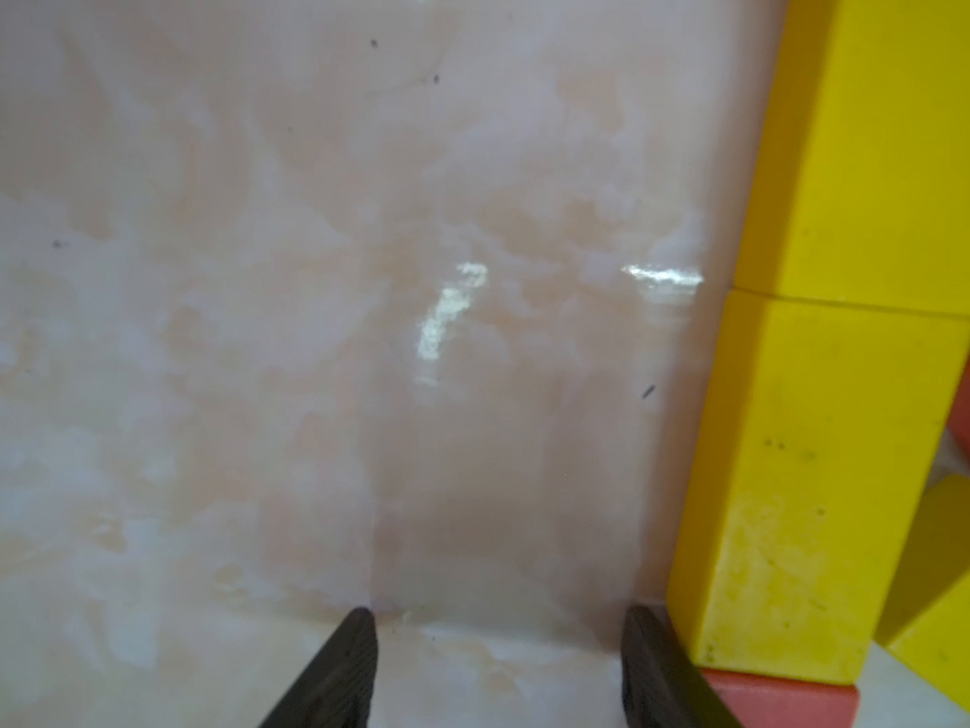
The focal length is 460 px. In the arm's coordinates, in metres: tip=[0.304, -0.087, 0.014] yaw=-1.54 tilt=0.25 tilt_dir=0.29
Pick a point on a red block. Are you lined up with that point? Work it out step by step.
Red block: at (796, 717)
Spot straight below the gripper: (503, 618)
Error right in the picture ≈ 0.053 m
Error up in the picture ≈ -0.004 m
Picture right, in the arm's axes = (cos(yaw), sin(yaw)) = (cos(-1.54), sin(-1.54)) = (0.031, -1.000)
Picture up, in the arm's axes = (-sin(yaw), cos(yaw)) = (1.000, 0.031)
Move = error right × picture right + error up × picture up = 0.053 × (0.031, -1.000) + (-0.004) × (1.000, 0.031) = (-0.002, -0.053) m
New position = tip + move = (0.304, -0.087) + (-0.002, -0.053) = (0.302, -0.140) m
Distance to move = √((-0.002)² + (-0.053)²) = 0.053 m
Lined up (within 0.02 m)? 0.053 ≥ 0.02, so no
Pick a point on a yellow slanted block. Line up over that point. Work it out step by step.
Yellow slanted block: at (924, 55)
Spot straight below the gripper: (503, 618)
Error right in the picture ≈ 0.055 m
Error up in the picture ≈ 0.093 m
Picture right, in the arm's axes = (cos(yaw), sin(yaw)) = (cos(-1.54), sin(-1.54)) = (0.031, -1.000)
Picture up, in the arm's axes = (-sin(yaw), cos(yaw)) = (1.000, 0.031)
Move = error right × picture right + error up × picture up = 0.055 × (0.031, -1.000) + 0.093 × (1.000, 0.031) = (0.095, -0.052) m
New position = tip + move = (0.304, -0.087) + (0.095, -0.052) = (0.399, -0.139) m
Distance to move = √(0.095² + (-0.052)²) = 0.108 m
Lined up already (within 0.02 m)? 0.108 ≥ 0.02, so no
